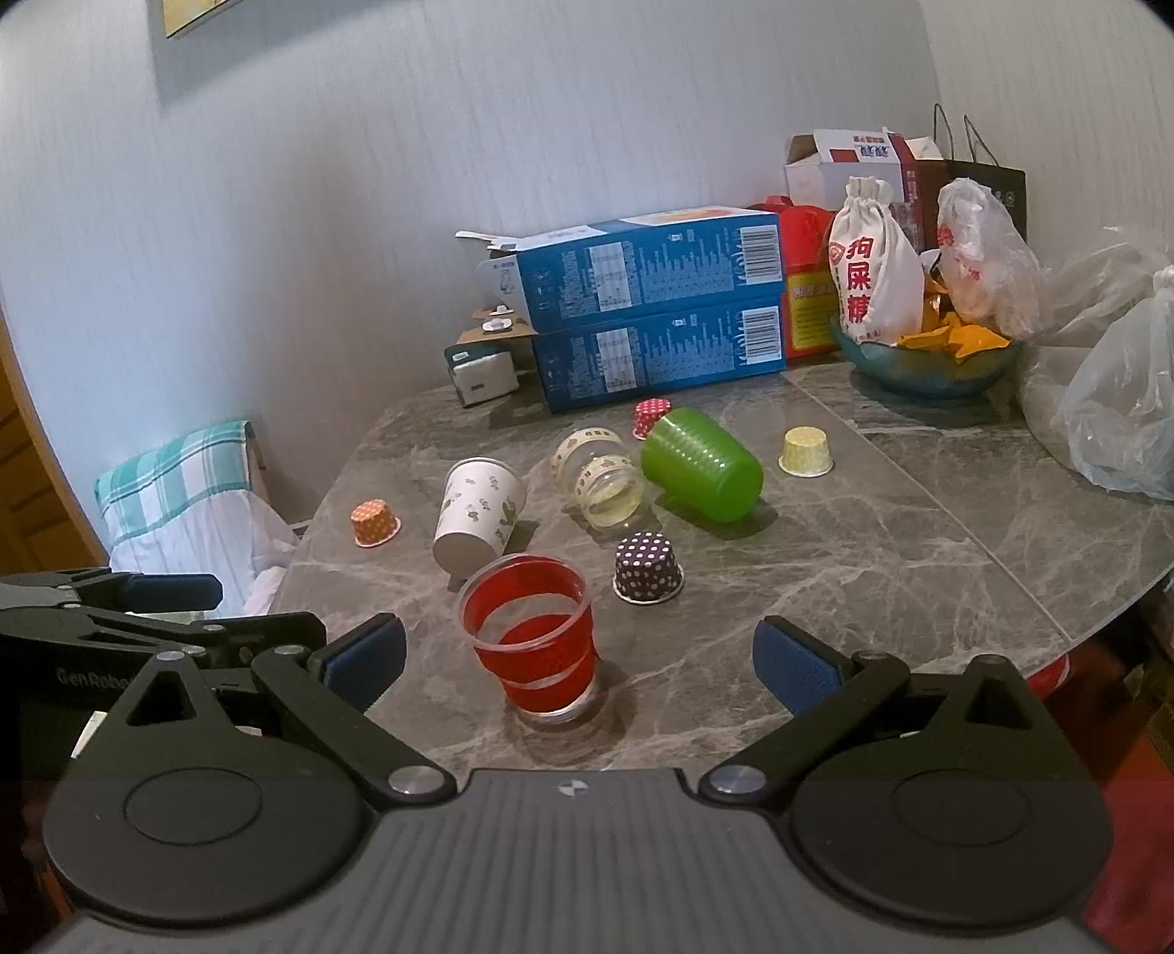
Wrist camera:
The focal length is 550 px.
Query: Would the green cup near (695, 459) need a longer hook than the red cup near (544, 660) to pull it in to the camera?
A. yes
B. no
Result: A.
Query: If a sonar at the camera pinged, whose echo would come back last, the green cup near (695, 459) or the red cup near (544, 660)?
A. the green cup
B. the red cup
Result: A.
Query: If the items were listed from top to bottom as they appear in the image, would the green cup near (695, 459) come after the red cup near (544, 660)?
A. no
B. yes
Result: A.
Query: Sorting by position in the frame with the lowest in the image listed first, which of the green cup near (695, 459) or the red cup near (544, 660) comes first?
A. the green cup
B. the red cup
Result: B.
